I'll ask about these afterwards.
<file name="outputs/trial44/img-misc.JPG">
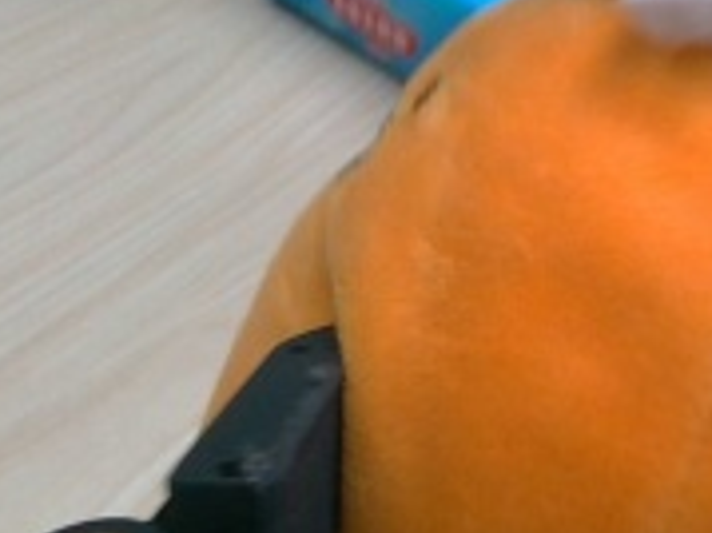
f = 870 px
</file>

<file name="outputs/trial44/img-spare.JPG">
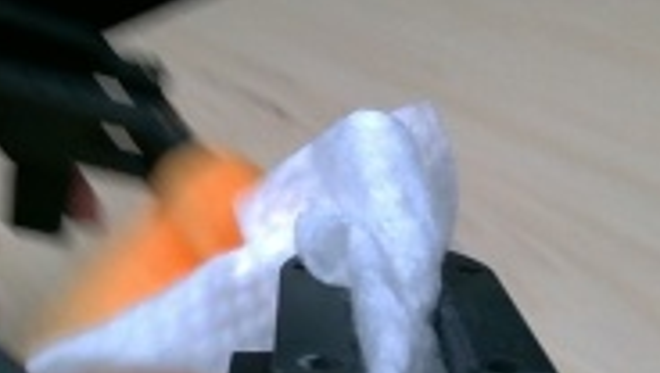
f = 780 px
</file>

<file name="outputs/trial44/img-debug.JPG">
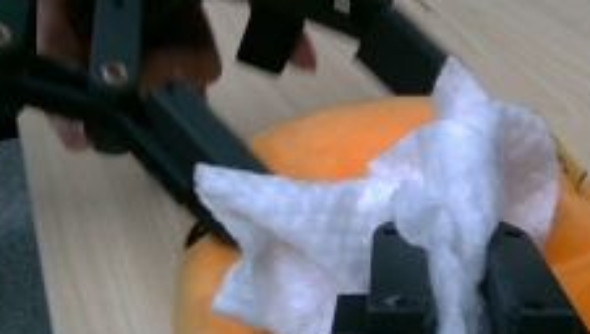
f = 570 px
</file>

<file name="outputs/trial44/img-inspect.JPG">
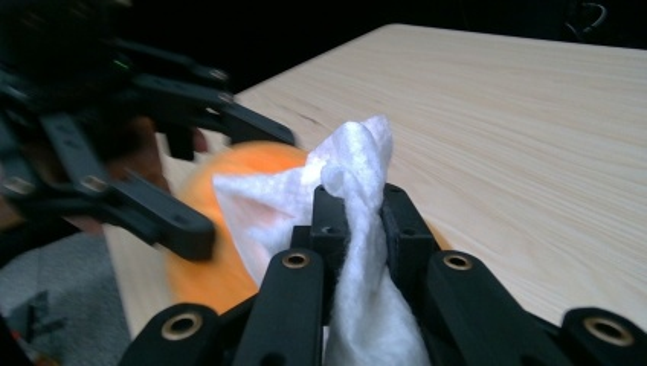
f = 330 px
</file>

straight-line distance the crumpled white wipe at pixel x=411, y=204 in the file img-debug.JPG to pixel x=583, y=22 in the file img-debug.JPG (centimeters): 30.9
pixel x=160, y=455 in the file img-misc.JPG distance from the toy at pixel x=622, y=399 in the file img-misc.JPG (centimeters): 16.9
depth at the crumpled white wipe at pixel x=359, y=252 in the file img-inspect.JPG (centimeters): 7.7
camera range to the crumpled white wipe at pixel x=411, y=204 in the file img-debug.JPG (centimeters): 9.7
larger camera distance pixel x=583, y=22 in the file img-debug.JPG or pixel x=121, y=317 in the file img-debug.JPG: pixel x=583, y=22 in the file img-debug.JPG
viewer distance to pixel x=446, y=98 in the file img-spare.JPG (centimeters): 40.6
